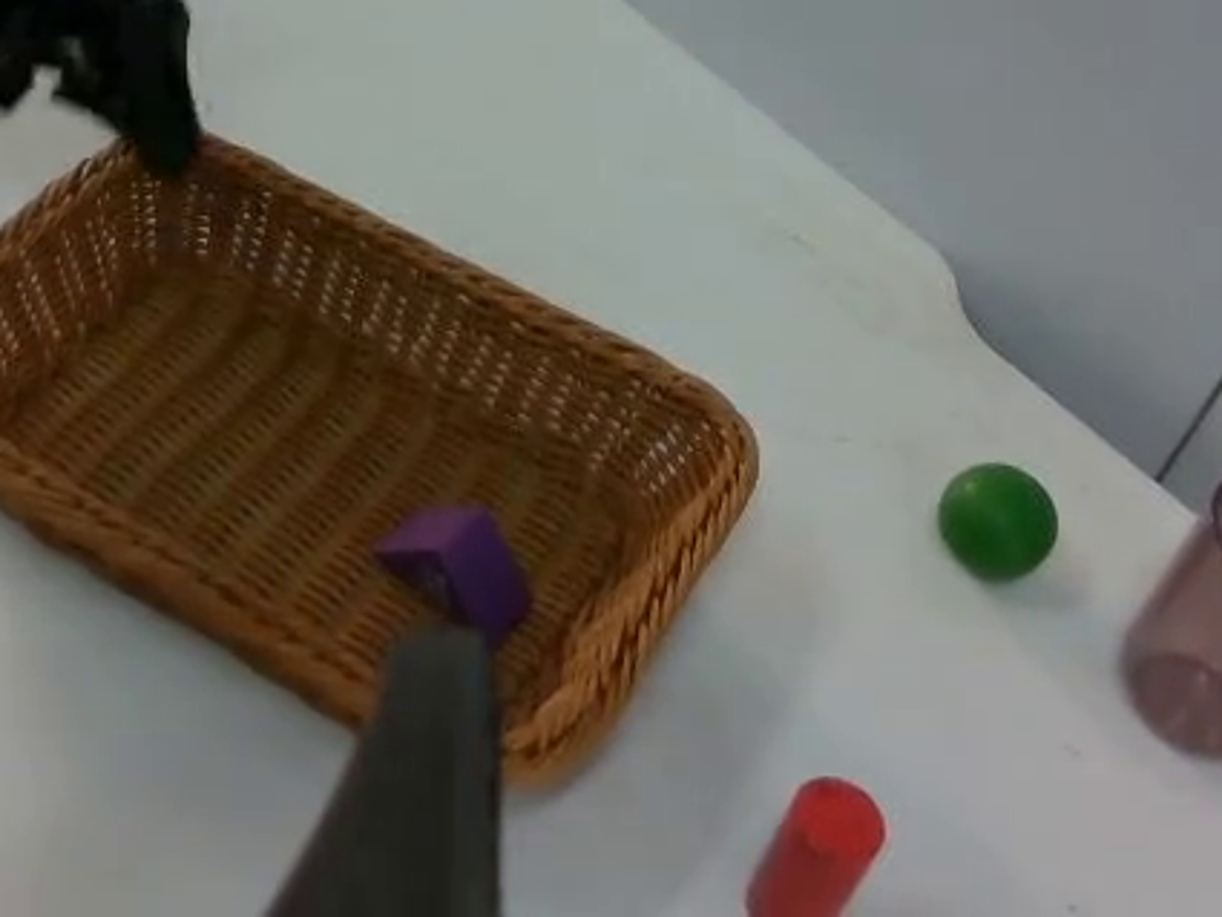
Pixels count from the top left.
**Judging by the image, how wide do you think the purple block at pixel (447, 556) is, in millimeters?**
37

